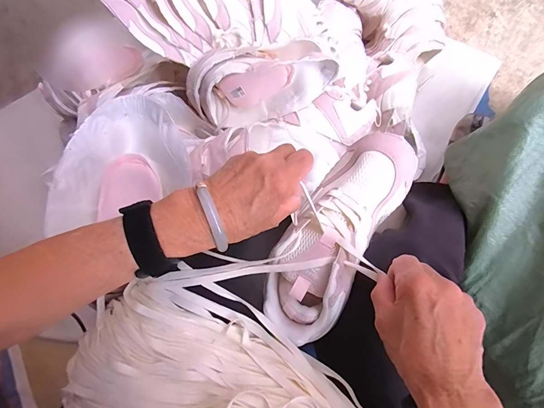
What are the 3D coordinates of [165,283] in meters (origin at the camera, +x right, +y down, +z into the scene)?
(-0.114, 0.085, 0.342)

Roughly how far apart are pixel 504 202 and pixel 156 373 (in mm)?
516

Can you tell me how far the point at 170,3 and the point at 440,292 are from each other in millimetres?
560

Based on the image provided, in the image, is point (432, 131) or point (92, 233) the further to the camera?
point (432, 131)

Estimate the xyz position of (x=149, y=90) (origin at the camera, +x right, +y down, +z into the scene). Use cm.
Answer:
(-22.0, -20.3, 57.3)

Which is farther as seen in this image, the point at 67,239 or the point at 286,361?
the point at 286,361

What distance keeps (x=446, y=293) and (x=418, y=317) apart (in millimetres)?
29

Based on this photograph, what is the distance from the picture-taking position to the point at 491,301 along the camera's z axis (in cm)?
49.7

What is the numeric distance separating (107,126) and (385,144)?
0.339 meters

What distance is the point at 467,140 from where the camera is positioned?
0.544 meters

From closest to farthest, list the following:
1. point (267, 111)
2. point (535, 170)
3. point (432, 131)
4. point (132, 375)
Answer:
1. point (132, 375)
2. point (535, 170)
3. point (267, 111)
4. point (432, 131)

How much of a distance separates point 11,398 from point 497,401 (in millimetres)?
897

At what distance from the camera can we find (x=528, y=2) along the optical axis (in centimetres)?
89.9

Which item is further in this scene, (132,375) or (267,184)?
(132,375)

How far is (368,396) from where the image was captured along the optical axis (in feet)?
1.045

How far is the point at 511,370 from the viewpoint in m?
0.480

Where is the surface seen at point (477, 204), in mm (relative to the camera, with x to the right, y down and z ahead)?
(327, 1, 509)

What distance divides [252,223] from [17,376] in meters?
0.768

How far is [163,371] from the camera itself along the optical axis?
1.039 feet

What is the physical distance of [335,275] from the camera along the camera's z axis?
32.1 centimetres

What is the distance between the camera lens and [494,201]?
484 mm

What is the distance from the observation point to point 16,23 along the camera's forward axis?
1010 millimetres

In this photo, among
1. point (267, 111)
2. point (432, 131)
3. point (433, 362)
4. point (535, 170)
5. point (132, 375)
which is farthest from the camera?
point (432, 131)
